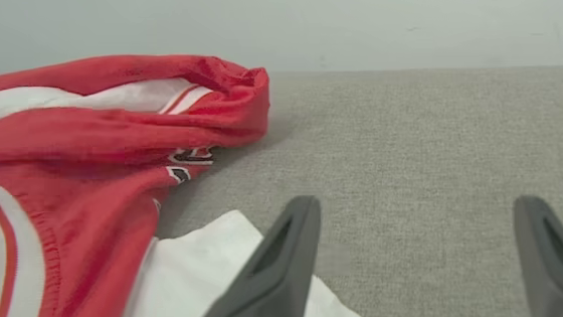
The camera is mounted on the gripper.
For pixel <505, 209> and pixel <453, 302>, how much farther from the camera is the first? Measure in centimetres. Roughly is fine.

4 centimetres

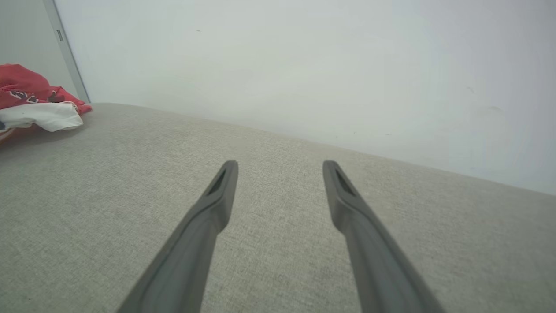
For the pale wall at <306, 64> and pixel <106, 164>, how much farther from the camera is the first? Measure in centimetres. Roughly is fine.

20 centimetres

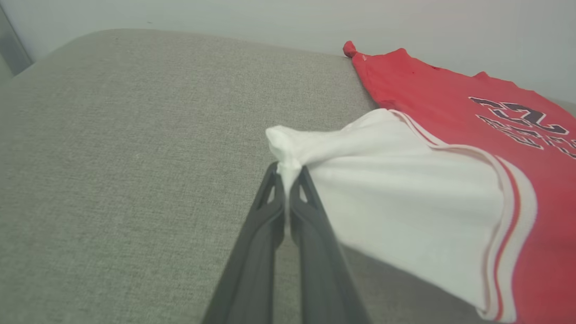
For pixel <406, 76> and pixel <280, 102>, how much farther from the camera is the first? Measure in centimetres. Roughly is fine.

8 centimetres

